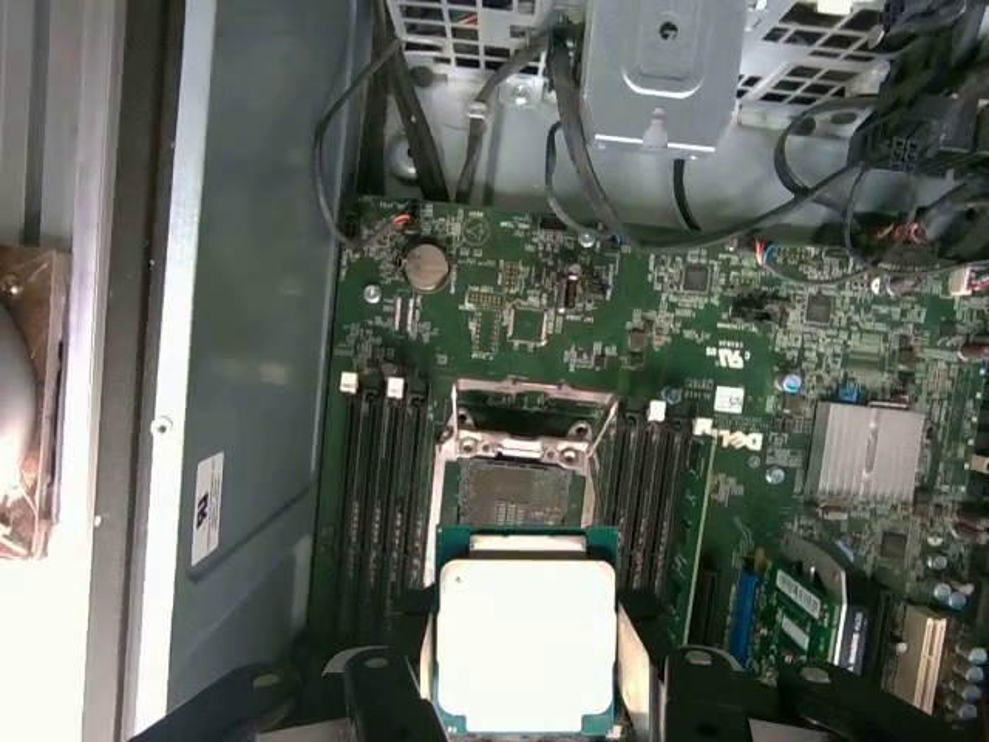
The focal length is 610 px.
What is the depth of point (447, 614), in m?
0.14
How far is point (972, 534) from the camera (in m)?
0.29
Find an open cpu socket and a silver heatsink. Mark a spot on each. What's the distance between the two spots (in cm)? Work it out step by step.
Open cpu socket: at (513, 492), depth ~ 28.6 cm
Silver heatsink: at (869, 452), depth ~ 27.9 cm
Gap in the image plane ~ 16.5 cm
Depth gap = 28.6 - 27.9 = 0.7 cm
Total distance = sqrt(gap in the image plane**2 + depth gap**2) = sqrt(16.5**2 + 0.7**2) = 16.5 cm
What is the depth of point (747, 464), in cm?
29.0
